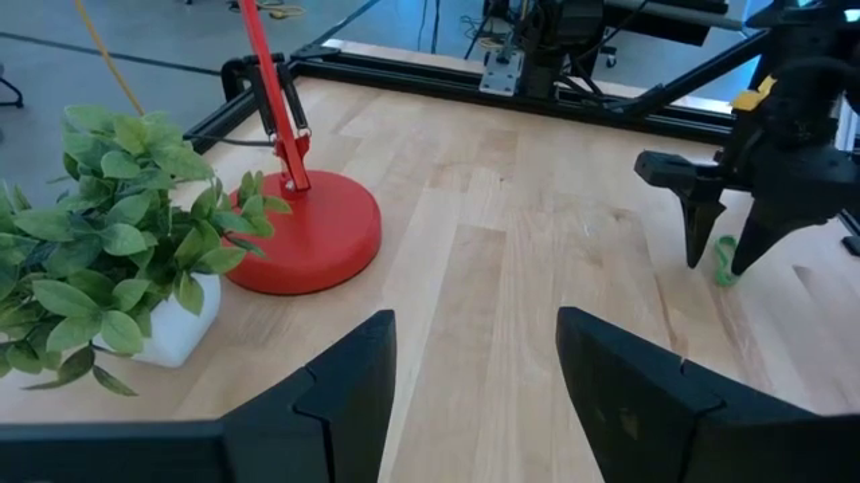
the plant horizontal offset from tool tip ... 177 mm left
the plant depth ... 199 mm
